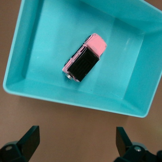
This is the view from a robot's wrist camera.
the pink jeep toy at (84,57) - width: 2 inches
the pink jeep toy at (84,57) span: 5 inches
